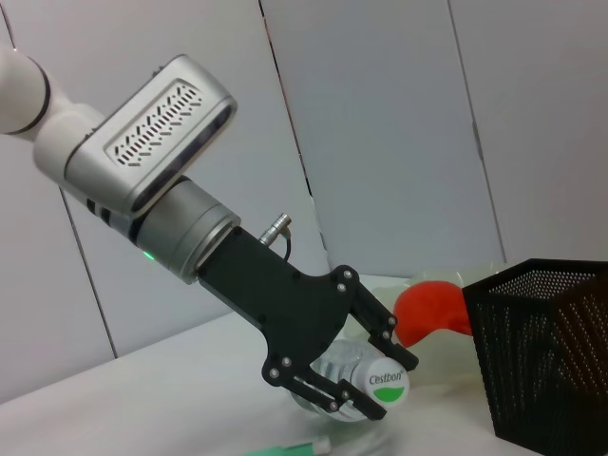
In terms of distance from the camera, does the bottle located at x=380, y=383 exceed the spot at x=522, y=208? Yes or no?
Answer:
No.
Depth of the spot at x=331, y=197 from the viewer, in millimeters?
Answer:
~1018 mm.
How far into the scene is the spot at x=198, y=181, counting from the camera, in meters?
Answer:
~0.966 m.
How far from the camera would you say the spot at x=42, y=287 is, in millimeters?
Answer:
~859 mm.
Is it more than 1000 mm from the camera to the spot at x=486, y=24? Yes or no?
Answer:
No.
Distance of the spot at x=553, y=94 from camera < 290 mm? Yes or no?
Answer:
No.
